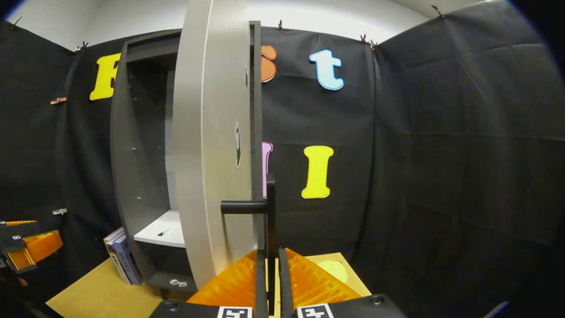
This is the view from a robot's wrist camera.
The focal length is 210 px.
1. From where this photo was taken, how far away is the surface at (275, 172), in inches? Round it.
41 in
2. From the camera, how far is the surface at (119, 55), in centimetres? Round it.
73 cm
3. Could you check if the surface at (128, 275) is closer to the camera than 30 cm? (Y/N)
N
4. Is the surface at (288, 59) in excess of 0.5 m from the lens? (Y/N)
Y
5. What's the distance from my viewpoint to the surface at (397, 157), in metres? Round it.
0.97 m
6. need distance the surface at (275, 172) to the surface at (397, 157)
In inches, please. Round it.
25 in
